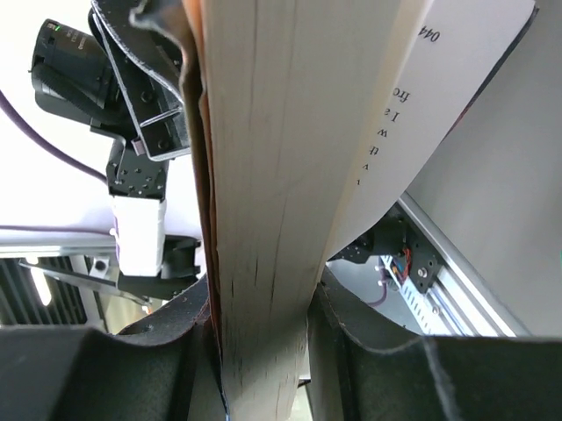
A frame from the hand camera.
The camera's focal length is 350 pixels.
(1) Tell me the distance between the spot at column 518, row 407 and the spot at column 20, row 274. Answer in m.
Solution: I'd say 3.627 metres.
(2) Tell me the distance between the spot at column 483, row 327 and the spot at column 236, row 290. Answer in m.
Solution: I'd say 0.398 metres.
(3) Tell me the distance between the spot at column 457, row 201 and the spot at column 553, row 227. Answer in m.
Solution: I'd say 0.134 metres.
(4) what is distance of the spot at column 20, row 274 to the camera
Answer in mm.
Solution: Maybe 2867 millimetres.
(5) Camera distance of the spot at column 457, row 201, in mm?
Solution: The camera is 437 millimetres from the spot at column 457, row 201.
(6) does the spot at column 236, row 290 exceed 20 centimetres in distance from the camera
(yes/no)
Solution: No
